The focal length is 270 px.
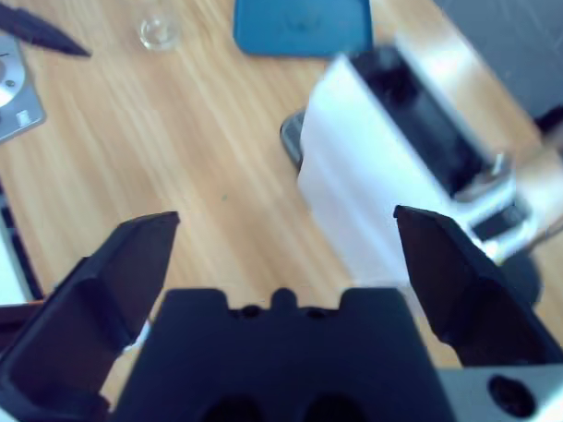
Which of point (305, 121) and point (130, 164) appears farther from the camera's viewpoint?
point (130, 164)

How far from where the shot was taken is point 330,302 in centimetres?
37.7

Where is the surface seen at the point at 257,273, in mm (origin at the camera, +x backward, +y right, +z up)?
(-383, -33, -89)

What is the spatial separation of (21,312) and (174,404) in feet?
0.949

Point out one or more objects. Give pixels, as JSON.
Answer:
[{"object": "clear glass", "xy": [158, 30]}]

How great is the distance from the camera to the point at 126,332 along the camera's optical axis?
0.081 m

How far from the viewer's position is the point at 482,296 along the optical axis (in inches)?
2.72

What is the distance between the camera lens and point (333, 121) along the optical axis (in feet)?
0.773

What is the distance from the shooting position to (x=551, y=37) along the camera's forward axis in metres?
1.527

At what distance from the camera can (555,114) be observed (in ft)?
3.614

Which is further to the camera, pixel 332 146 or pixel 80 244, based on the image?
pixel 80 244

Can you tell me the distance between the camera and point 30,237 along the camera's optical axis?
0.383 meters

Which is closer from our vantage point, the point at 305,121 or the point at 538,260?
the point at 305,121

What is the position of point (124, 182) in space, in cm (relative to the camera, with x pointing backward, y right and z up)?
(-40.9, -23.1, 4.2)

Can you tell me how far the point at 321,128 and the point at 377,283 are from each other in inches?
7.14

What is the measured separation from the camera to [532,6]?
157.6 cm

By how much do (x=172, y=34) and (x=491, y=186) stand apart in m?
0.519

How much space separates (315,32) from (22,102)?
48.3cm
